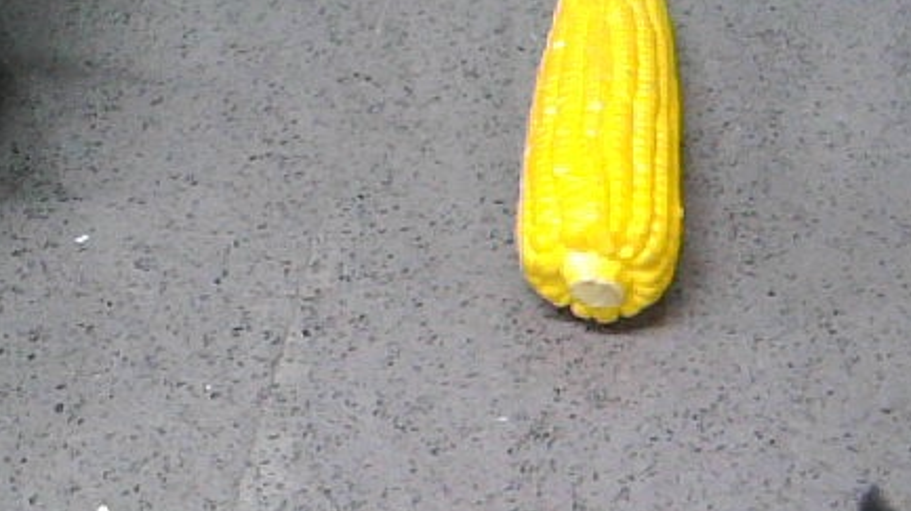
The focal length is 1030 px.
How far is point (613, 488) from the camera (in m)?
0.299
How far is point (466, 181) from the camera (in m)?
0.373
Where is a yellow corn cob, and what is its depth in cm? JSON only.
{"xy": [600, 207], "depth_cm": 30.3}
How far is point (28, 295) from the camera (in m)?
0.343
